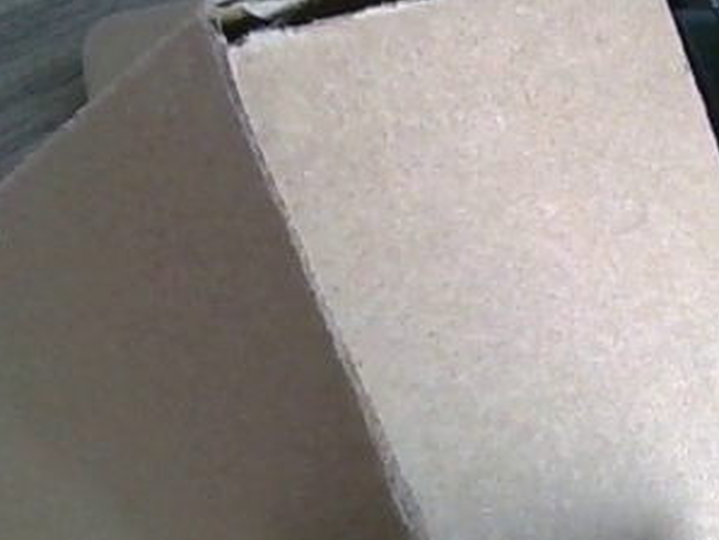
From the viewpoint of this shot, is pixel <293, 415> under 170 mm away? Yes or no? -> yes
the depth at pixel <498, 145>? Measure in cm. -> Around 8.3 cm.
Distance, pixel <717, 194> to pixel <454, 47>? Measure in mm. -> It comes to 35 mm.
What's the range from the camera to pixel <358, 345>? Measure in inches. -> I'd estimate 2.9 in.
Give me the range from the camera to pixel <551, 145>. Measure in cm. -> It's roughly 8.6 cm from the lens.
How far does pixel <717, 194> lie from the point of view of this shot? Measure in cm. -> The depth is 9.8 cm.
